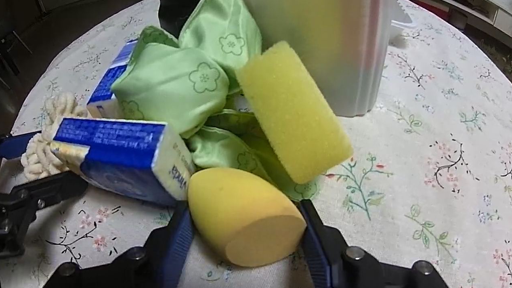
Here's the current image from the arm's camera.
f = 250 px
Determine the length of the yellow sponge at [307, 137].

Approximately 5 centimeters

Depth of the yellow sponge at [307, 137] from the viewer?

Approximately 9 centimeters

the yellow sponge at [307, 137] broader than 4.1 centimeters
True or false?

False

